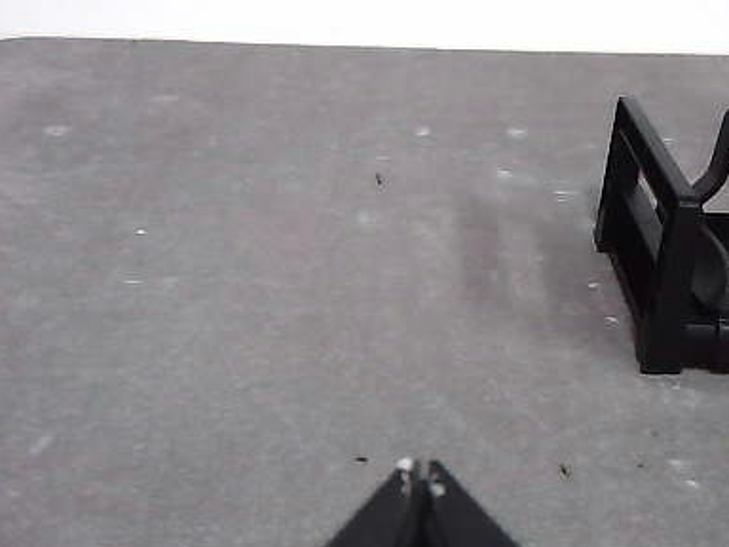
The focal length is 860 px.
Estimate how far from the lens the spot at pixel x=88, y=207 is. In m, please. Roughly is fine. Roughly 0.47 m
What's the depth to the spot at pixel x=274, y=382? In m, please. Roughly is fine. Roughly 0.34 m
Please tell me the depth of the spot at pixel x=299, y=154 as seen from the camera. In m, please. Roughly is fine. Roughly 0.54 m
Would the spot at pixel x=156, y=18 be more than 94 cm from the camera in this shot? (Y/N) N
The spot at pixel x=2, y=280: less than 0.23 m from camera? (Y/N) N
